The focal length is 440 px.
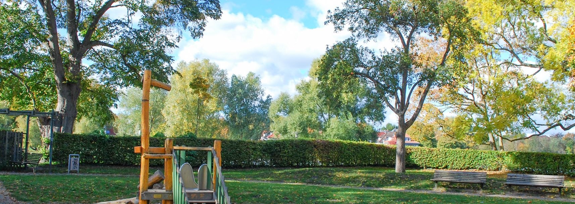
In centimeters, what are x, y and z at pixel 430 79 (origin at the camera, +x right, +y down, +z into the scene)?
(674, -105, 2064)

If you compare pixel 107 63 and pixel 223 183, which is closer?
pixel 223 183

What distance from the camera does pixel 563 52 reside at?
60.7ft

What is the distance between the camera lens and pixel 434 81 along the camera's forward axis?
68.4ft

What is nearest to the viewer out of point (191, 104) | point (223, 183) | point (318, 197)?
point (223, 183)

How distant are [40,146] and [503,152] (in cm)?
2549

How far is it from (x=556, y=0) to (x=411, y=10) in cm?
677

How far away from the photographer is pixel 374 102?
74.9 ft

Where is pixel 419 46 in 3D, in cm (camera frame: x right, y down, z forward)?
(958, -399, 3190)

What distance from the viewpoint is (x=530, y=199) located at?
1344 centimetres

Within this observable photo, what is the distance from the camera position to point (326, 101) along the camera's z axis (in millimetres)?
24582

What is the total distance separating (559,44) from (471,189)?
317 inches

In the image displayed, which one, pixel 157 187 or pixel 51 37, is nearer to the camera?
pixel 157 187

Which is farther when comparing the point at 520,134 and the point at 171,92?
the point at 171,92

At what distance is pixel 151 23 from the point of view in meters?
22.1

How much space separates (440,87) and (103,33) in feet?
60.5

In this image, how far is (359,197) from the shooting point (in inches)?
520

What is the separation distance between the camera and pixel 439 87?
22.6 meters

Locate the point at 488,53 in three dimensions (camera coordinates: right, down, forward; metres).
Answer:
(12.52, -3.04, 27.28)

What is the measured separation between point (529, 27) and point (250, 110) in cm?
3358

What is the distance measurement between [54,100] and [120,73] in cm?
556

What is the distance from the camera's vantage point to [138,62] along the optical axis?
71.1ft

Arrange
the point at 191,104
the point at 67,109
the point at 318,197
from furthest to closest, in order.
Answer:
the point at 191,104 > the point at 67,109 > the point at 318,197
